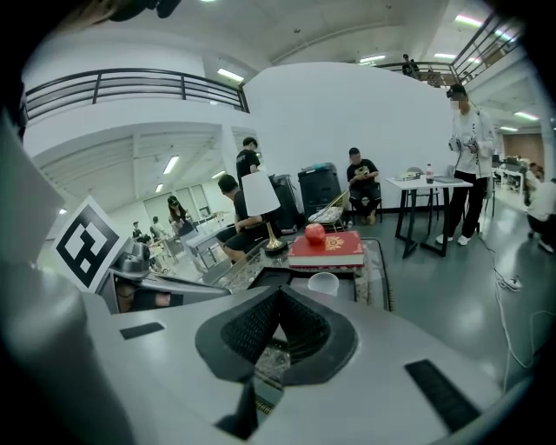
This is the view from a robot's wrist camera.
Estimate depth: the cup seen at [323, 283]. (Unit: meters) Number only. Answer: 0.292
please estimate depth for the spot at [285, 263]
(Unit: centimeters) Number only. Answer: 53.8
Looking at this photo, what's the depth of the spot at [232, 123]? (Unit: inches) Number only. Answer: 86.6
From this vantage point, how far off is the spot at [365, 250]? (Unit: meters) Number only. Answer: 0.449
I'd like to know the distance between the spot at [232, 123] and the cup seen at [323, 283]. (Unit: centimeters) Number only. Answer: 304.2
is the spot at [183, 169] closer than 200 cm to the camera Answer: Nope
